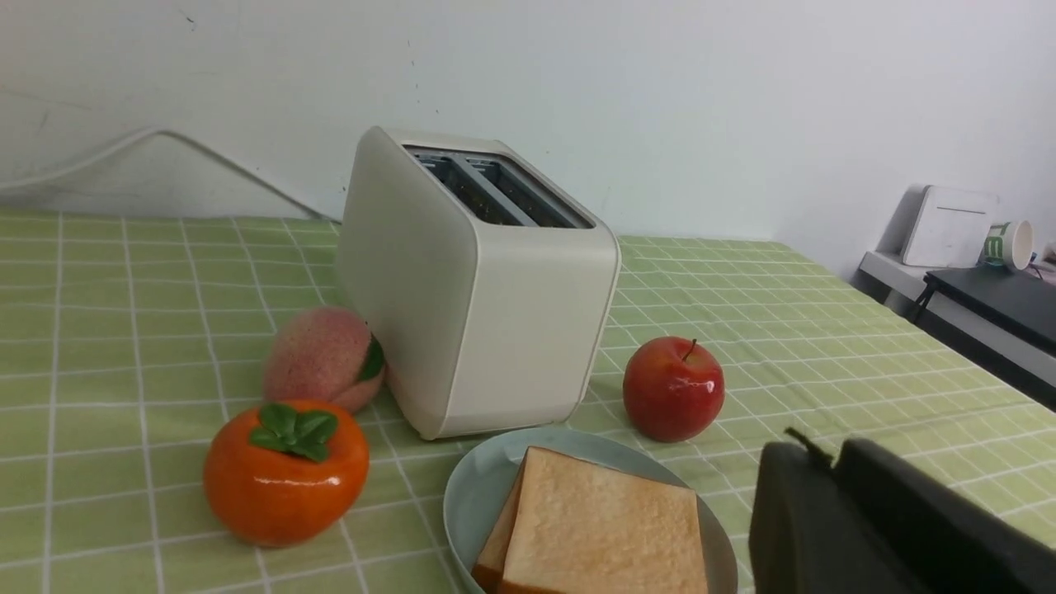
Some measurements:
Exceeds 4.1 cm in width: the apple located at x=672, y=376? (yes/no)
yes
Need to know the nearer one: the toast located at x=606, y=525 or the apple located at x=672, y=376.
toast
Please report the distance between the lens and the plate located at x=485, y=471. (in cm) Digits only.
49.4
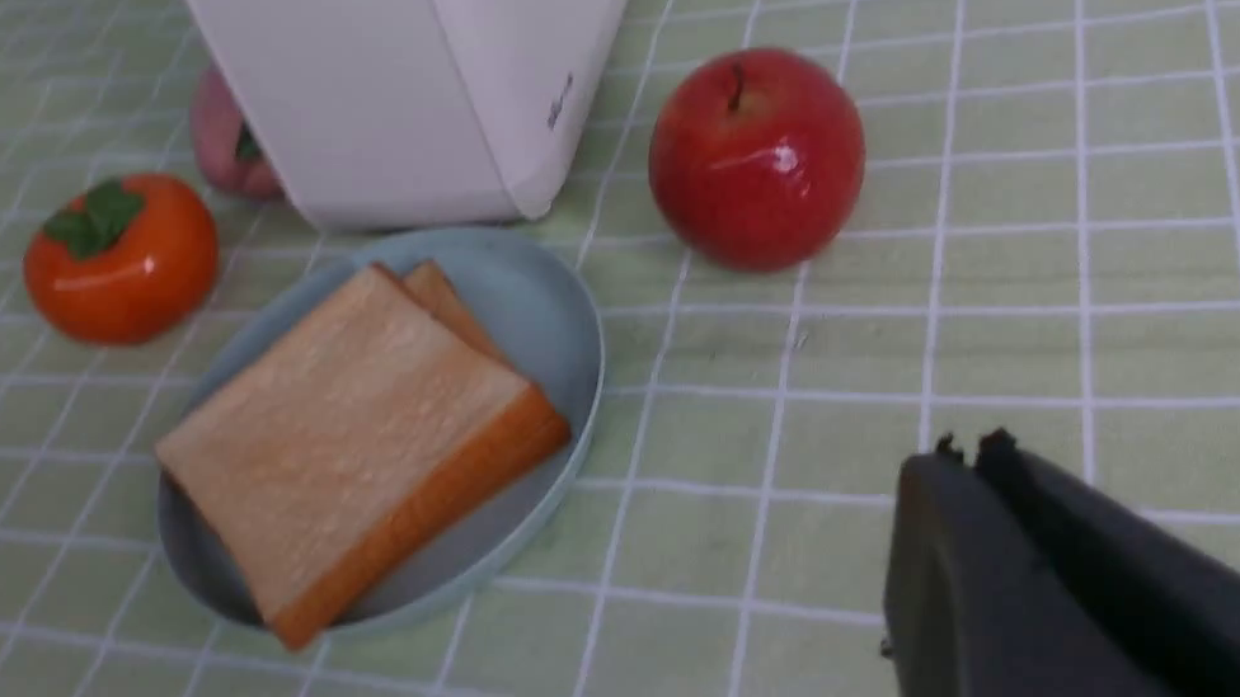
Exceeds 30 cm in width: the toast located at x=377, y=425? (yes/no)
no
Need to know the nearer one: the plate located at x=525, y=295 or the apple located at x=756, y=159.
apple
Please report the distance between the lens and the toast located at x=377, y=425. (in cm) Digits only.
41.7
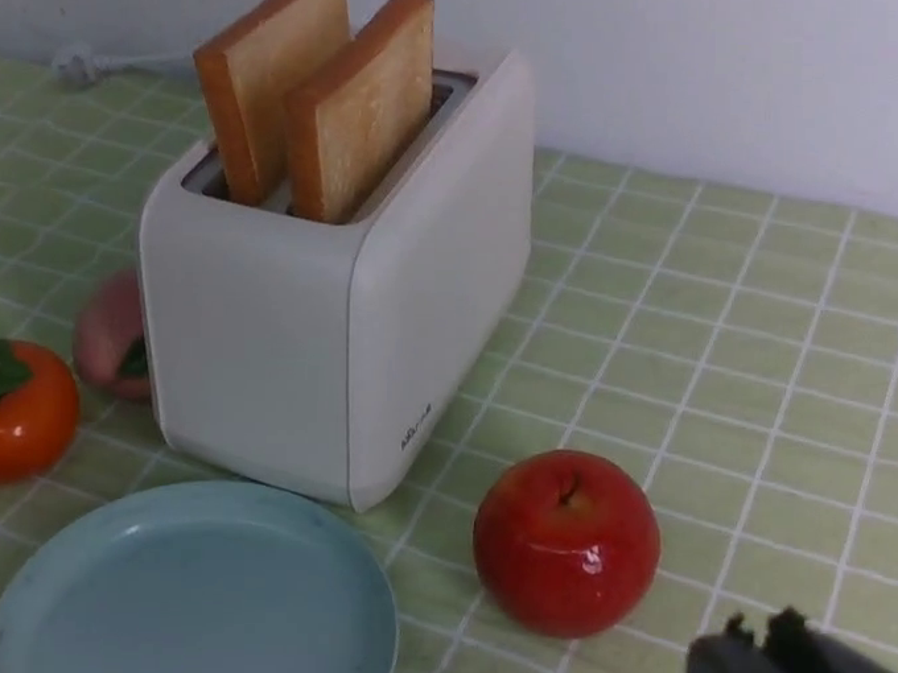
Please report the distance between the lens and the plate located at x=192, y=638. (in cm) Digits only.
55.5
